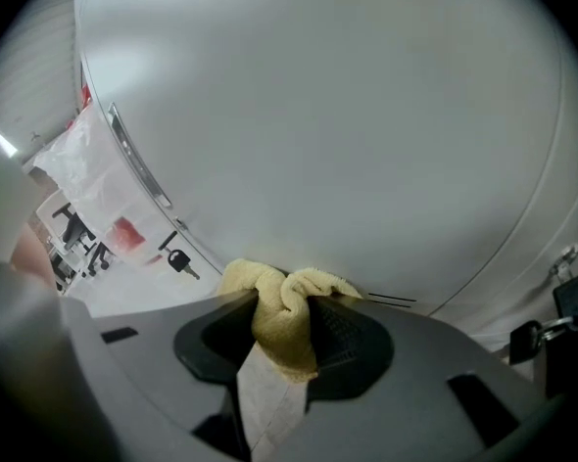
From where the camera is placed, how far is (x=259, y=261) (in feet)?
0.337

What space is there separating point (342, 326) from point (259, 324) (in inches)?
1.99

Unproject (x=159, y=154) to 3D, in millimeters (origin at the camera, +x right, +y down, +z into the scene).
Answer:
(-73, -42, 60)

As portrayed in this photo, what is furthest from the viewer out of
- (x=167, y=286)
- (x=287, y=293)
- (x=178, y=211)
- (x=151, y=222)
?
(x=167, y=286)

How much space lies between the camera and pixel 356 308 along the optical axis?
0.067 m

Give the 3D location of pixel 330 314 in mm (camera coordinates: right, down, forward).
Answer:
(22, 44, 71)

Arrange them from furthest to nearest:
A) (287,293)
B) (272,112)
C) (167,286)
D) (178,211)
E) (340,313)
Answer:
(167,286)
(178,211)
(287,293)
(340,313)
(272,112)

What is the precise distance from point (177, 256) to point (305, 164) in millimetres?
178

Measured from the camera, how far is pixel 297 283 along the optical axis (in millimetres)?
90

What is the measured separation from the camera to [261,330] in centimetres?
8.3

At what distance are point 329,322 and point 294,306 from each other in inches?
0.85

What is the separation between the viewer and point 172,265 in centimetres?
14.1

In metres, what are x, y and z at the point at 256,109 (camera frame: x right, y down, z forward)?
(-0.008, -0.029, 0.028)

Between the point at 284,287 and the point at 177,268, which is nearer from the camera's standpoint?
the point at 284,287

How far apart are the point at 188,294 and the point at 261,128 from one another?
36.2cm

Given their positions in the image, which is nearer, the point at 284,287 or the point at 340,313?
the point at 340,313

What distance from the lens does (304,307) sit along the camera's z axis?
0.271 ft

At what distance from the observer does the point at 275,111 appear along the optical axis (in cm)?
2.7

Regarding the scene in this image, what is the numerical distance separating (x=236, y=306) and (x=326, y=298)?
51 mm

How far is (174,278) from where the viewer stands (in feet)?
0.793

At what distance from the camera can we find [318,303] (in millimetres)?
80

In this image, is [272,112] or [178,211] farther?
[178,211]

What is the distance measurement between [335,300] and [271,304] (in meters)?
0.038
